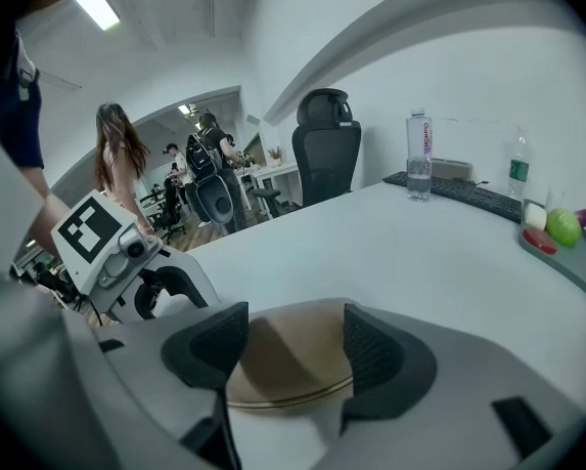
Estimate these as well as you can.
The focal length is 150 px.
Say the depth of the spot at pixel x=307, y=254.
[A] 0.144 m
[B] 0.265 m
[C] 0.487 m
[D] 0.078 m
B
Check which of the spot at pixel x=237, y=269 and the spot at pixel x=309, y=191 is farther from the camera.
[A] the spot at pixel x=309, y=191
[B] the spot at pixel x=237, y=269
A
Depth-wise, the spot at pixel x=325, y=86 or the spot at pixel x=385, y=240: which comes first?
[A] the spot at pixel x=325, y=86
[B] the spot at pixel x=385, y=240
B
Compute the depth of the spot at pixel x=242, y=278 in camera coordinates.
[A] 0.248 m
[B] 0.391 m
A
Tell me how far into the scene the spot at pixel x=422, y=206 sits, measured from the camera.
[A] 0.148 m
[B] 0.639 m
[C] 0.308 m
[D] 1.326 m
C
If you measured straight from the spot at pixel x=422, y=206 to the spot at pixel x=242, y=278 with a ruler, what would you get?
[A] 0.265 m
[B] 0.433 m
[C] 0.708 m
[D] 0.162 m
B
